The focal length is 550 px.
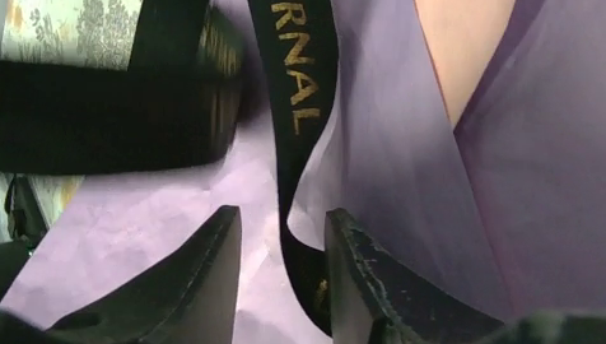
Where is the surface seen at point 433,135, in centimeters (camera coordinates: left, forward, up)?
(-2.7, 11.5, 0.8)

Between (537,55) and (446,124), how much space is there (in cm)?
2.3

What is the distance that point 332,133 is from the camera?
141 mm

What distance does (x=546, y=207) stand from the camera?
0.099 m

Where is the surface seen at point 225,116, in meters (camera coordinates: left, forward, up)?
(0.023, 0.163, 0.017)

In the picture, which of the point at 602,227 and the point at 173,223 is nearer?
the point at 602,227

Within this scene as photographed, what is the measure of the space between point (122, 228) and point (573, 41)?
7.42 inches

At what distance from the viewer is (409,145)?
0.121 metres

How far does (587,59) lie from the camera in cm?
9.0

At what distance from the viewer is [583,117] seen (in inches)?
3.60

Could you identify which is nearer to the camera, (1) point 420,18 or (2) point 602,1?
(2) point 602,1

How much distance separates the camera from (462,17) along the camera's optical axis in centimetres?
10.6

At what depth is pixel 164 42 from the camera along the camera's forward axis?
197 millimetres

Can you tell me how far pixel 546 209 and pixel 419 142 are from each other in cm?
3.0

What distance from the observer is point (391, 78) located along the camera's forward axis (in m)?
0.125

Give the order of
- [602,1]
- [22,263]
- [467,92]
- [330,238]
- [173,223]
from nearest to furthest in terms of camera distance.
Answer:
[602,1]
[467,92]
[330,238]
[173,223]
[22,263]

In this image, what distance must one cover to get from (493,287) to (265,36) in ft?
0.259

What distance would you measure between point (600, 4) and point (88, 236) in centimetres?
21.9

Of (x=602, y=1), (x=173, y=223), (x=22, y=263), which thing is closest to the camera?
(x=602, y=1)

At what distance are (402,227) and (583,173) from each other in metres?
0.042

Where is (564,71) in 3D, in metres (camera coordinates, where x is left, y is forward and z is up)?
(-0.044, 0.093, 0.017)

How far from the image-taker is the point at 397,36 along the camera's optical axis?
12.2cm

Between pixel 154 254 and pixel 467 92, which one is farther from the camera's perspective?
pixel 154 254
